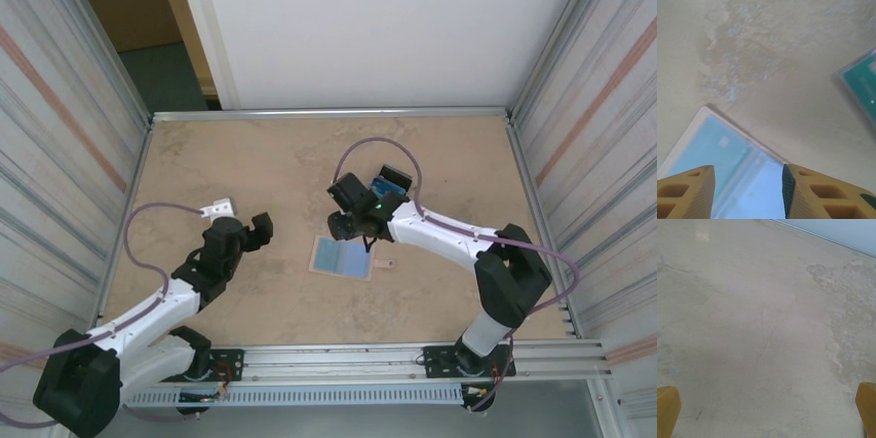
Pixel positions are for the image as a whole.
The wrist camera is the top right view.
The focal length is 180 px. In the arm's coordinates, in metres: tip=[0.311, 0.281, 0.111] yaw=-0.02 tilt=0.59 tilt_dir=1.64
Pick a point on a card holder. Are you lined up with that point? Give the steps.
Card holder: at (727, 146)
Where the gripper would land: (755, 152)
Gap right in the picture ≈ -0.031 m
Gap up in the picture ≈ 0.006 m
Picture right, in the arm's axes = (cos(yaw), sin(yaw)) = (cos(-0.02), sin(-0.02)) = (1.000, -0.020)
Picture up, in the arm's axes = (-sin(yaw), cos(yaw)) = (0.020, 1.000)
Move = gap right · picture right + gap up · picture up = -0.031 · (1.000, -0.020) + 0.006 · (0.020, 1.000) = (-0.031, 0.007) m
New position = tip + move = (0.311, 0.281) + (-0.031, 0.007) = (0.280, 0.288) m
Length of the move = √((-0.031)² + 0.007²) = 0.032 m
Lined up (within 0.02 m)? 0.032 ≥ 0.02, so no
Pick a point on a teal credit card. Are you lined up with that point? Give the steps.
Teal credit card: at (873, 82)
Where the gripper would land: (755, 152)
Gap right in the picture ≈ 0.108 m
Gap up in the picture ≈ 0.065 m
Picture right, in the arm's axes = (cos(yaw), sin(yaw)) = (cos(-0.02), sin(-0.02)) = (1.000, -0.020)
Picture up, in the arm's axes = (-sin(yaw), cos(yaw)) = (0.020, 1.000)
Move = gap right · picture right + gap up · picture up = 0.108 · (1.000, -0.020) + 0.065 · (0.020, 1.000) = (0.109, 0.063) m
New position = tip + move = (0.311, 0.281) + (0.109, 0.063) = (0.420, 0.344) m
Length of the move = √(0.109² + 0.063²) = 0.126 m
Lined up (within 0.02 m)? 0.126 ≥ 0.02, so no
